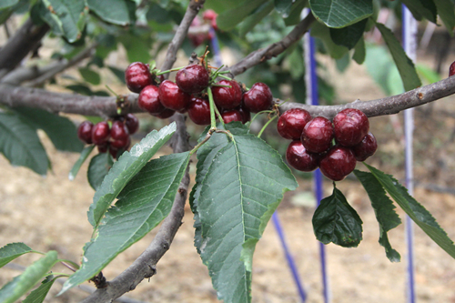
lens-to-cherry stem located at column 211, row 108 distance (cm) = 41.0
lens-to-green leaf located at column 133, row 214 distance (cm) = 35.7
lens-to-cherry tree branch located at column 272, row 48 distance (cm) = 51.8
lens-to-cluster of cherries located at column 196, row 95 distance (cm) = 42.9
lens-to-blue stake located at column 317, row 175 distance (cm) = 85.6
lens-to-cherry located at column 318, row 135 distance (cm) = 37.7
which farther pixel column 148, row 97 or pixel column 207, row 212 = pixel column 148, row 97
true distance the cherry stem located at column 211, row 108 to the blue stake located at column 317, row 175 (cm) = 47.4
